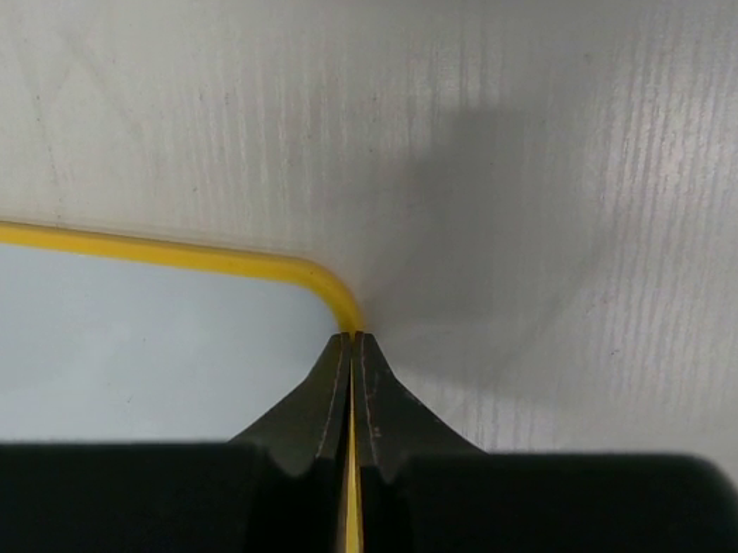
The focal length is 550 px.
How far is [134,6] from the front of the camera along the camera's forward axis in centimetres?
13.8

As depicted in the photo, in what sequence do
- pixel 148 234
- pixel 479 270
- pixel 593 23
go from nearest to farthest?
1. pixel 593 23
2. pixel 479 270
3. pixel 148 234

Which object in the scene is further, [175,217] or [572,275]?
[175,217]

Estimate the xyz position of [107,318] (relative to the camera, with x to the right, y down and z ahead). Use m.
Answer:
(-0.085, 0.014, 0.176)

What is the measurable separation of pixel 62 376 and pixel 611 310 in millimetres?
180

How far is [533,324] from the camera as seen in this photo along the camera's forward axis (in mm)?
138

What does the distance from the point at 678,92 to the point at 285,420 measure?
10.1cm

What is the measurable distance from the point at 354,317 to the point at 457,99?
0.202ft

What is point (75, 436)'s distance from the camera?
20.5 cm

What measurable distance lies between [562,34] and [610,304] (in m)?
0.062

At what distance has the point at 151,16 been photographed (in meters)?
0.138

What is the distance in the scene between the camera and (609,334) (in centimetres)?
13.3

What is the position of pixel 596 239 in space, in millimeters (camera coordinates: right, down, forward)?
(52, -8, 127)

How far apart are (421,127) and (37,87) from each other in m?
0.112

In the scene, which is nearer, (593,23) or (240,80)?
(593,23)

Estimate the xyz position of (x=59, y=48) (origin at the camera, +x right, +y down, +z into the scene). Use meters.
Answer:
(-0.085, -0.062, 0.148)

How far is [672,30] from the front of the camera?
0.360 ft

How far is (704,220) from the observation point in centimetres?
11.9

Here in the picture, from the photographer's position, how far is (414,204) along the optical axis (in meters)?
0.135

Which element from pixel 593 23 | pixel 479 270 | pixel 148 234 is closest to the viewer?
pixel 593 23

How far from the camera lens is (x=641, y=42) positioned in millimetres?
112

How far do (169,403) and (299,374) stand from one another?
0.169 ft
